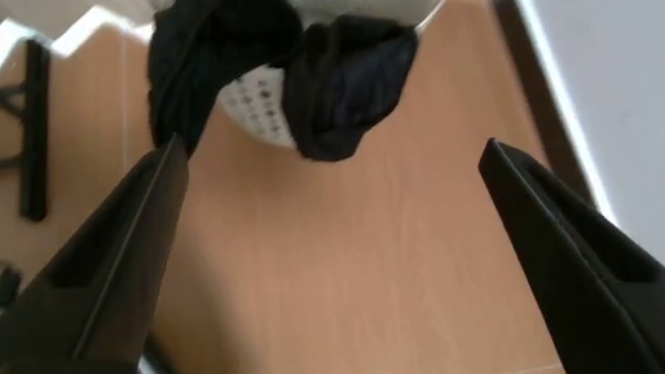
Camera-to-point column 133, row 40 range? Roughly 875 millimeters.
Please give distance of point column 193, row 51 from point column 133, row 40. About 539 millimeters, straight-line.
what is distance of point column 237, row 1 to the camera The camera is 448 millimeters from point column 237, row 1.
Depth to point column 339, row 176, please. It's roughly 803 millimeters from the lens.
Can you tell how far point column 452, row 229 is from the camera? Maybe 782 millimeters.
